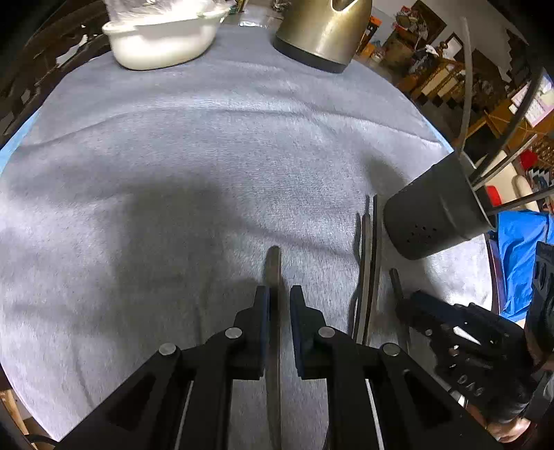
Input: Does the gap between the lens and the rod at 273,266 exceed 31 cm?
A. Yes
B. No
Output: B. No
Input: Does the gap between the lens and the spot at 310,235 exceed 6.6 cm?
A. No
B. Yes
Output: B. Yes
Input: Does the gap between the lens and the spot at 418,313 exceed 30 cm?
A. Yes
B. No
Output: B. No
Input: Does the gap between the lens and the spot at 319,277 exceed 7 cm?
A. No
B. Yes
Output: B. Yes
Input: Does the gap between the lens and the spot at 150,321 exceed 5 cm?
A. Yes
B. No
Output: A. Yes
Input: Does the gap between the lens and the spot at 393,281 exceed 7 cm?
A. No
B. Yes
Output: B. Yes
